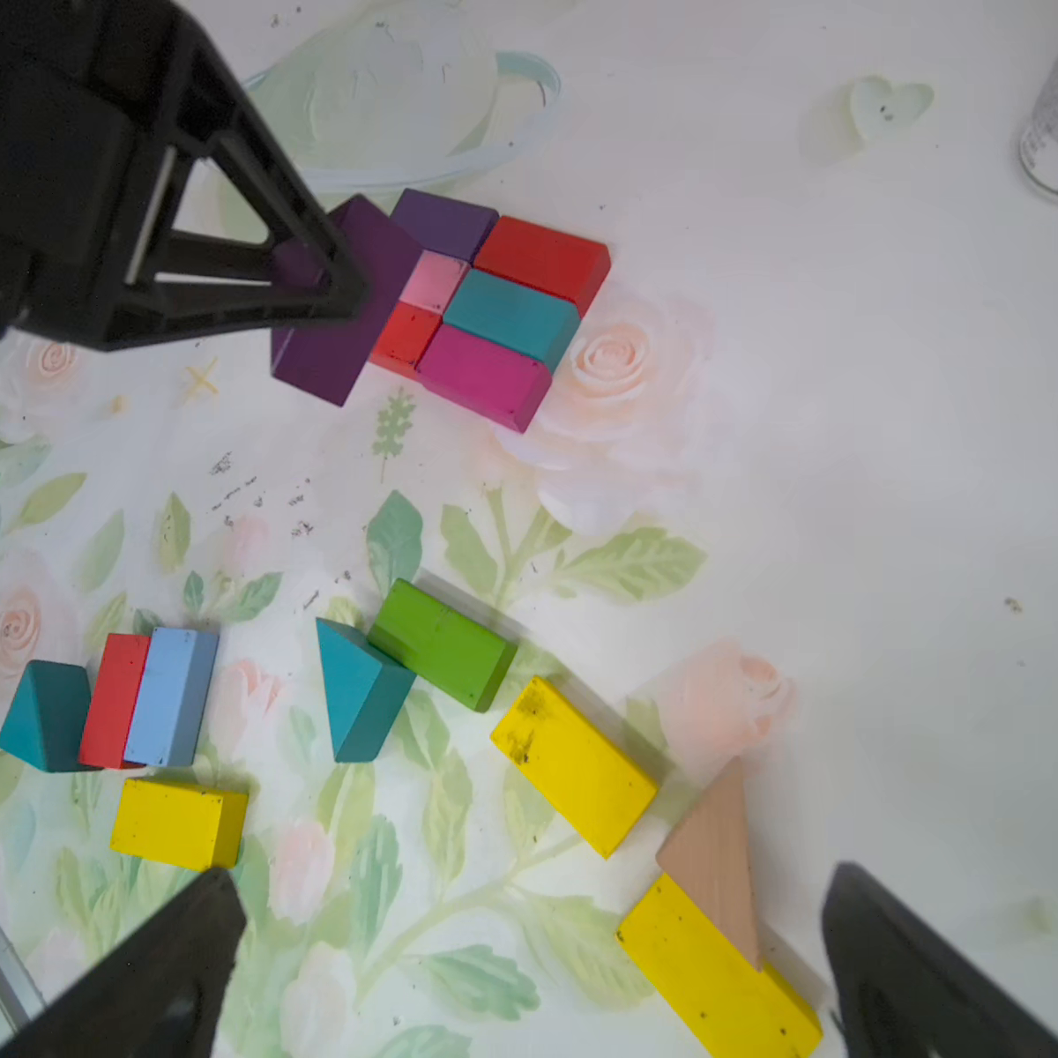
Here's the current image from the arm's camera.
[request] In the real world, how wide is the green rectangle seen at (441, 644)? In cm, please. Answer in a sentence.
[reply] The green rectangle seen at (441, 644) is roughly 2.9 centimetres across.
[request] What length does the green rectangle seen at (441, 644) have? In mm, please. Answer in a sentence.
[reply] The maximum extent of the green rectangle seen at (441, 644) is roughly 61 millimetres.
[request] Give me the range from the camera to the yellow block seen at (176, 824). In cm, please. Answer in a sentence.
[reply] The camera is separated from the yellow block seen at (176, 824) by 26.4 centimetres.
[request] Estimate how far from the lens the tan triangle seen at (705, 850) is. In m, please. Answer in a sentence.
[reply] From where the picture was taken, the tan triangle seen at (705, 850) is about 0.186 metres away.
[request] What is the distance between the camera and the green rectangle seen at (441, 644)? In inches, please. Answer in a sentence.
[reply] The distance between the lens and the green rectangle seen at (441, 644) is 9.7 inches.
